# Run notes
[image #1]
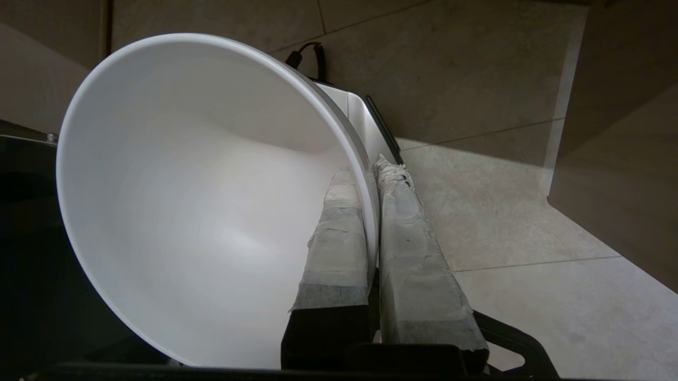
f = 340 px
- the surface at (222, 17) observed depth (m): 0.974
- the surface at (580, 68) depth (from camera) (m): 0.682
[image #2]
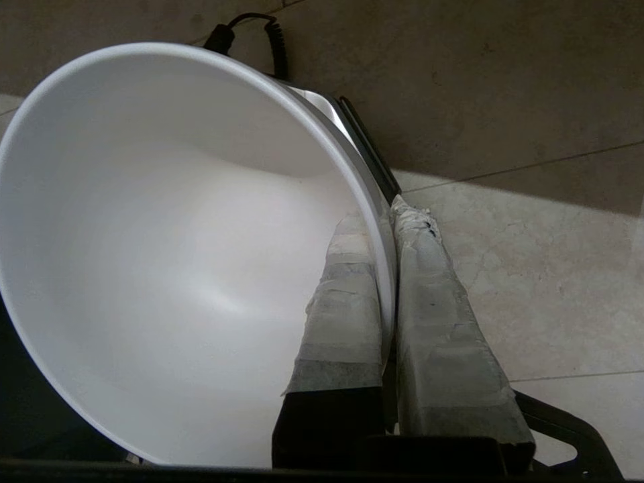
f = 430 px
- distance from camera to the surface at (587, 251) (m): 0.623
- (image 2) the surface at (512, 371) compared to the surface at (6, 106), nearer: surface at (512, 371)
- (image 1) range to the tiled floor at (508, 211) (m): 0.840
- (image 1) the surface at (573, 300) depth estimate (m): 0.833
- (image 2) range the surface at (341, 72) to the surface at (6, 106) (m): 0.755
